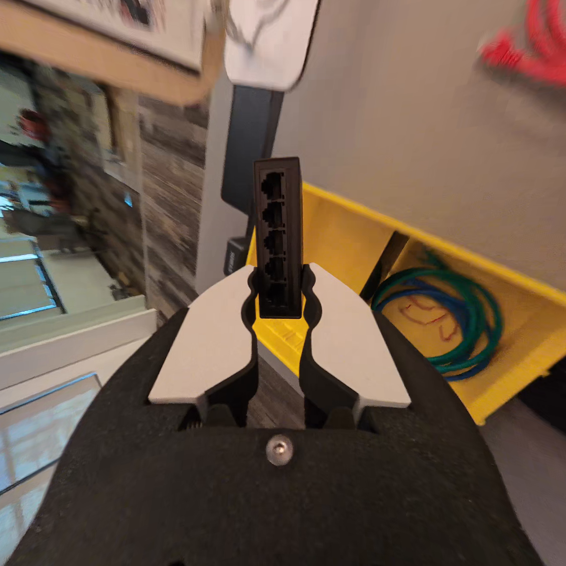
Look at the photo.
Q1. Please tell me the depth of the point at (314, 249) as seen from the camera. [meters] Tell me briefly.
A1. Maybe 0.362 meters.

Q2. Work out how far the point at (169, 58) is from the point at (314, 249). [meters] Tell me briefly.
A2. Looks like 0.261 meters.

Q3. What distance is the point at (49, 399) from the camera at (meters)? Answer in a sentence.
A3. The camera is 2.347 meters from the point at (49, 399).

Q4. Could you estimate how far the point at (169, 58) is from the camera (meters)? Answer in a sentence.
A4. It's roughly 0.221 meters from the lens.

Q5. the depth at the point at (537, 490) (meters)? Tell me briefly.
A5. Maybe 0.252 meters.

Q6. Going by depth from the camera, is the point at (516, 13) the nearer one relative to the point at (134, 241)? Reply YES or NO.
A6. YES

